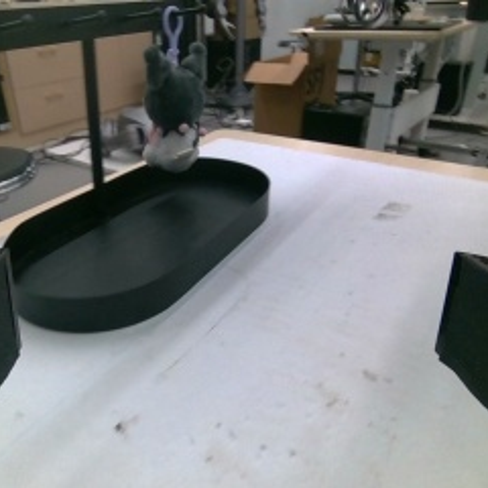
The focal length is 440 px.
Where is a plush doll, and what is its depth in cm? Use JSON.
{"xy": [175, 82], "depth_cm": 42.8}
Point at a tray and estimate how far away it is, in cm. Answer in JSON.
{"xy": [114, 251], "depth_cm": 39.4}
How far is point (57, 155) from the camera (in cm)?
263.8
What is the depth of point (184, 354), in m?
0.280
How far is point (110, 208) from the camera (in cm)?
46.4
